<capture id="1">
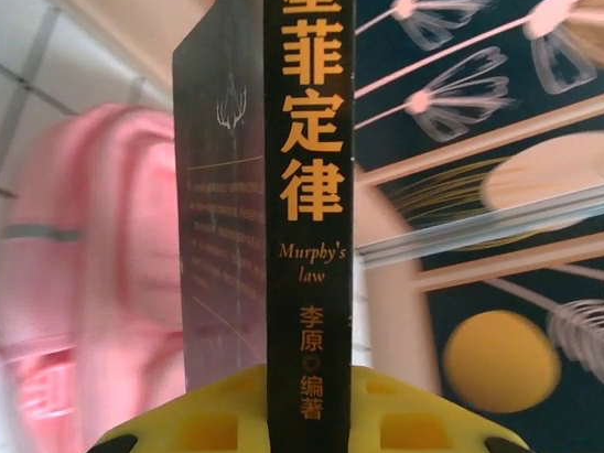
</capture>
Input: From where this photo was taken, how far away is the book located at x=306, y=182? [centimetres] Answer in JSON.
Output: {"value_cm": 6.2}
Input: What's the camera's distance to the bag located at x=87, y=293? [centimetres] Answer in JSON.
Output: {"value_cm": 29.3}
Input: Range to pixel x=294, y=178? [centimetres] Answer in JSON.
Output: {"value_cm": 6.2}
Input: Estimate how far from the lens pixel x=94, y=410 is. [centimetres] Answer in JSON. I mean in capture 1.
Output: {"value_cm": 28.3}
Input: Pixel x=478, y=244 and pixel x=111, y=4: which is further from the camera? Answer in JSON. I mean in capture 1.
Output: {"value": "pixel x=478, y=244"}
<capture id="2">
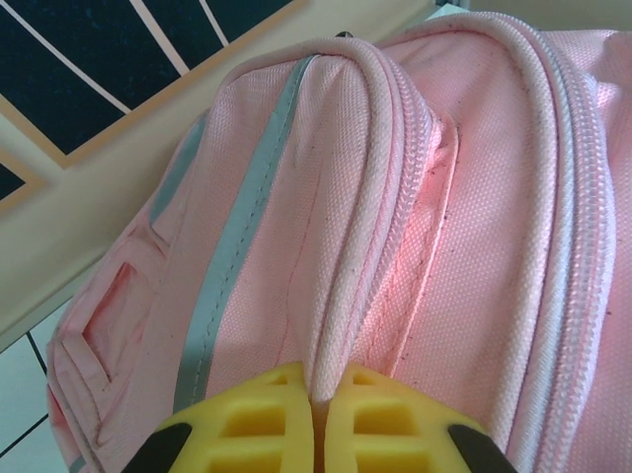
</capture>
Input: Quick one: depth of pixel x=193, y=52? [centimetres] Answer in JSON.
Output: {"value_cm": 39.8}
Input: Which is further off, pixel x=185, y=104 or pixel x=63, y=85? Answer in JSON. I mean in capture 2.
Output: {"value": "pixel x=185, y=104"}
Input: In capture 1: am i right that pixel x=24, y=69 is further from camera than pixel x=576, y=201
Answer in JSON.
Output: {"value": false}
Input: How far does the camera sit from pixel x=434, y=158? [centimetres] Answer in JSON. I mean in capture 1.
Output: {"value_cm": 69.1}
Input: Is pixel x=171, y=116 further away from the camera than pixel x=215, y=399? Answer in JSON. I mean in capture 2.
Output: {"value": true}
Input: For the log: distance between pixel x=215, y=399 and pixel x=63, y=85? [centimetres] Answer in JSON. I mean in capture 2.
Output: {"value_cm": 37.2}
